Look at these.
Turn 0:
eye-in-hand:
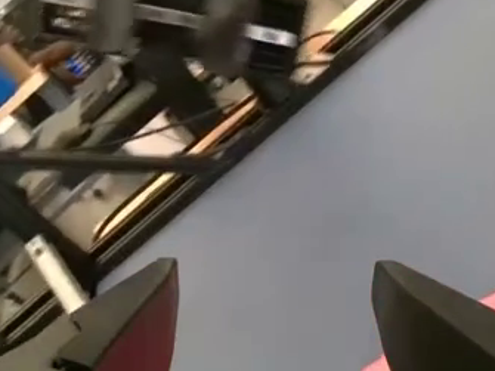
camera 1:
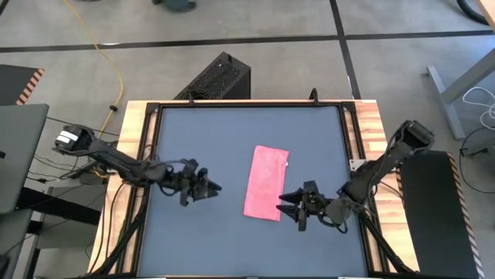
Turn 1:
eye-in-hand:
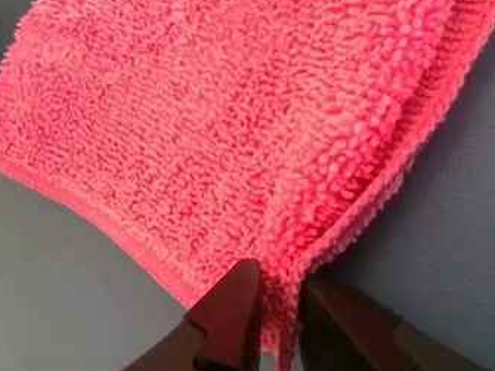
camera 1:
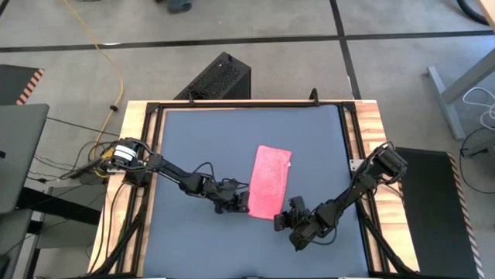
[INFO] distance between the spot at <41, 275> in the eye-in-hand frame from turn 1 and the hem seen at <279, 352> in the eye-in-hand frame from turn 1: 104 mm
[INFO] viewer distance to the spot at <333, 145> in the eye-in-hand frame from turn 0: 553 mm
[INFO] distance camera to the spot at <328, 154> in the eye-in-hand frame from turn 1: 105 mm
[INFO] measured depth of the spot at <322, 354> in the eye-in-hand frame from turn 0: 344 mm
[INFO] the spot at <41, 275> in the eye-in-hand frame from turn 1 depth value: 170 mm
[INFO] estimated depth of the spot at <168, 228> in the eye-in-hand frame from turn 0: 635 mm
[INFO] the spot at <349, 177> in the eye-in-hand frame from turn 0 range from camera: 488 mm
